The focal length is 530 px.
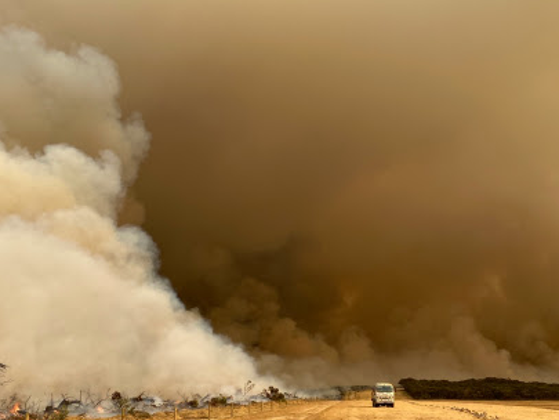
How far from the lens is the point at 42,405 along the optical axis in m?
79.2

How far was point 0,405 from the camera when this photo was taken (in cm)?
7057

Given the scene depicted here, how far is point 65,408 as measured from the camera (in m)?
74.2

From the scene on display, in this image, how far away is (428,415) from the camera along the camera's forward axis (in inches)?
2750
